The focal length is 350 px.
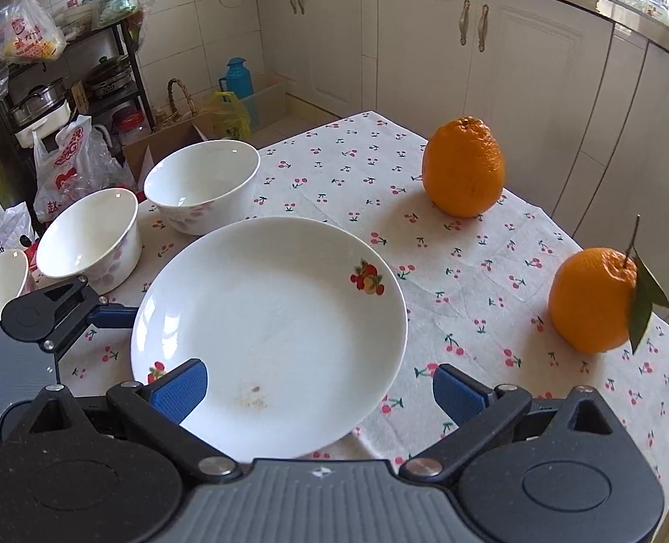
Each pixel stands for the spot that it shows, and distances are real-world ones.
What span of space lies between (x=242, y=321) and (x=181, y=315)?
4.7cm

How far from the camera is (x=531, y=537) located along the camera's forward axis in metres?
0.033

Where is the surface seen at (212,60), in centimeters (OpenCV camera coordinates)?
(-60.0, -106.7, 145.9)

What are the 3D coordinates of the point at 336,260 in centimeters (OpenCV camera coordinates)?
(0.2, -0.8, 26.0)

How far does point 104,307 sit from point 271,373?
5.08 inches

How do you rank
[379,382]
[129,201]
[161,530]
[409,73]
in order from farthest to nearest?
[409,73] → [129,201] → [379,382] → [161,530]

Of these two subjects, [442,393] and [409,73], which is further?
[409,73]

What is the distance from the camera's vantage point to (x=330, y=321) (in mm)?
251

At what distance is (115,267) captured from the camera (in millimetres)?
245

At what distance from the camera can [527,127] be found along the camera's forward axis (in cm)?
78.4

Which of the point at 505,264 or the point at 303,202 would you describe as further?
the point at 303,202

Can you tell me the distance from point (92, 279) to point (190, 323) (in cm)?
9.2

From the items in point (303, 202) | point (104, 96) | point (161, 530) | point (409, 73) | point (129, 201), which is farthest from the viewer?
point (104, 96)

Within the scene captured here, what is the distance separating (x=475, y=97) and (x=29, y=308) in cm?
107.1

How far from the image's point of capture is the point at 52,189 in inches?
36.57

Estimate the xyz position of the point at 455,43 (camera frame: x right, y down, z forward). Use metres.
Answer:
(0.350, -0.651, 0.804)

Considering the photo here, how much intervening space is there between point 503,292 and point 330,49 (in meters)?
1.333

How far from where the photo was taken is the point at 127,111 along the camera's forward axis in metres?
1.227

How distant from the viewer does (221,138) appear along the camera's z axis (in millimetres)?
1247

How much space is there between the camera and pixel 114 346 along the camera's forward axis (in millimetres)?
235

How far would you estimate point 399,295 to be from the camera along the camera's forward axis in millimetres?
222

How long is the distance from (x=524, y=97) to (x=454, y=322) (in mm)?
810
